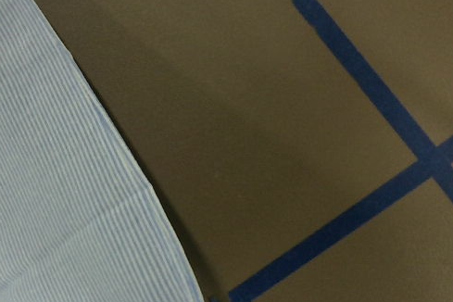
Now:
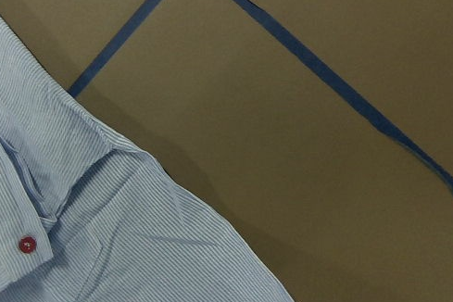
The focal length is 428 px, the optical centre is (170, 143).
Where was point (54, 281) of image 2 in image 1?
out of view
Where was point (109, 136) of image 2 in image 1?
out of view
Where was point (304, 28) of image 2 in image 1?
out of view
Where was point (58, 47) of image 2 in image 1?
out of view
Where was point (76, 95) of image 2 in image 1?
out of view
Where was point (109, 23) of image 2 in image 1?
out of view
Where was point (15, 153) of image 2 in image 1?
out of view
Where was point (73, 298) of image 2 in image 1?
out of view
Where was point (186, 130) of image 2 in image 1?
out of view
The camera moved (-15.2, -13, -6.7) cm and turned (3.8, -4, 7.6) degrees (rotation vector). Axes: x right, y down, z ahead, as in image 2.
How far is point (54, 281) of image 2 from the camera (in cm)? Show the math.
In image 1: out of view, so can't triangulate
Estimated depth ≈ 34.9 cm
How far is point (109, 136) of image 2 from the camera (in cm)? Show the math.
In image 1: out of view, so can't triangulate
Estimated depth ≈ 34.1 cm
